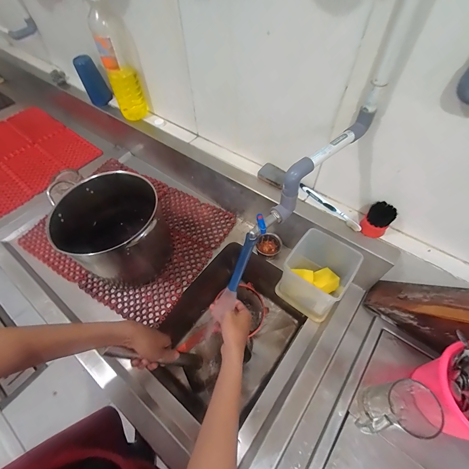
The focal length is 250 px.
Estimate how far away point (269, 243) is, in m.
0.705
